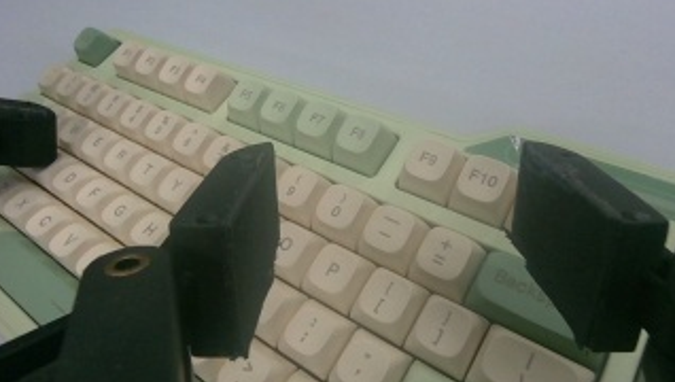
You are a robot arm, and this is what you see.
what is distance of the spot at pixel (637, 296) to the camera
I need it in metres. 0.074 m.
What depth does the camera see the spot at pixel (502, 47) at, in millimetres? 217 mm.
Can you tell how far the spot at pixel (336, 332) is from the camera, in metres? 0.133 m.
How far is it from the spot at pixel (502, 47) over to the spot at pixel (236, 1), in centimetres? 18.0 cm.
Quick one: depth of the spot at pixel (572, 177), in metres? 0.084 m.
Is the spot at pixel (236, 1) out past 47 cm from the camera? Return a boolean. False
